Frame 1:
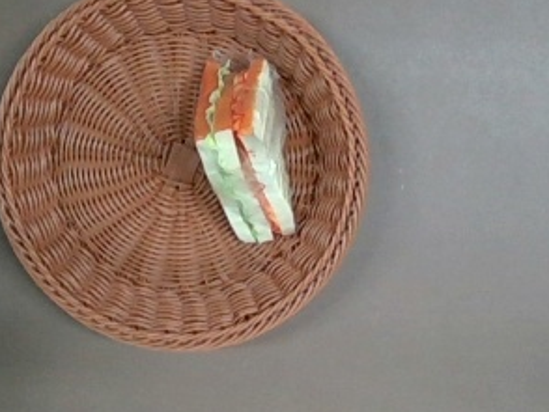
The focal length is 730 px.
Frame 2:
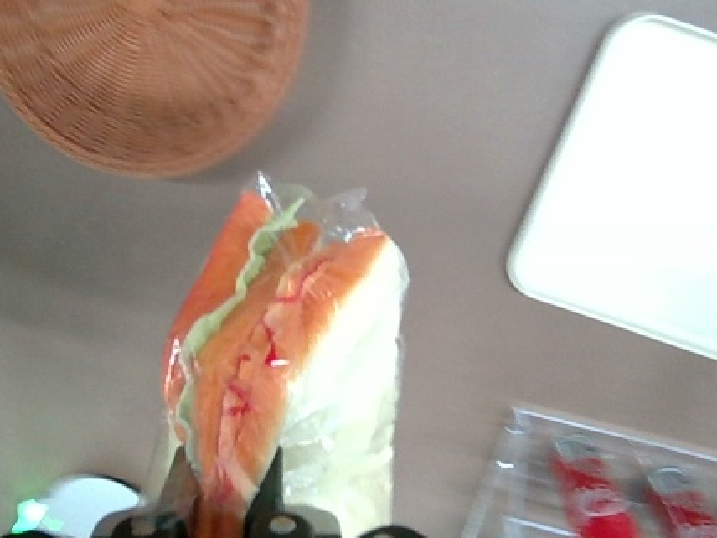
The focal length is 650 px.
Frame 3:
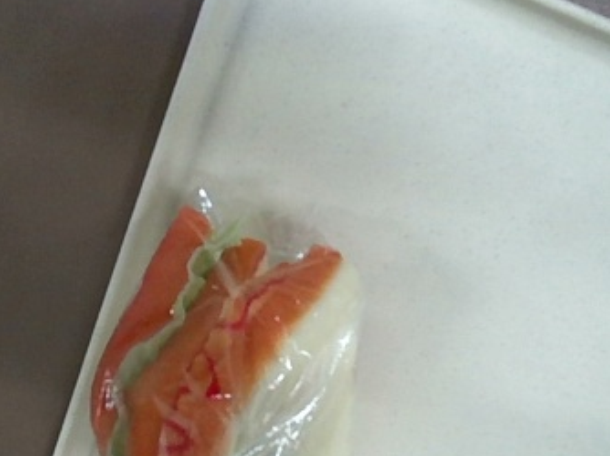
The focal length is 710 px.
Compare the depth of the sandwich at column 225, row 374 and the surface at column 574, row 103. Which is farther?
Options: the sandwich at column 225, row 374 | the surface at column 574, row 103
the surface at column 574, row 103
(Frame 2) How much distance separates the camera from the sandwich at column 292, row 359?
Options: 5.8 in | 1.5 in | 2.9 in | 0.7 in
5.8 in
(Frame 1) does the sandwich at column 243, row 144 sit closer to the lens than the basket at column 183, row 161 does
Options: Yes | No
Yes
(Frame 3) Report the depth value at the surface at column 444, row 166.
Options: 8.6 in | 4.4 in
8.6 in
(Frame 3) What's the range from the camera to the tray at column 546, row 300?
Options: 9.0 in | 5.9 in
9.0 in
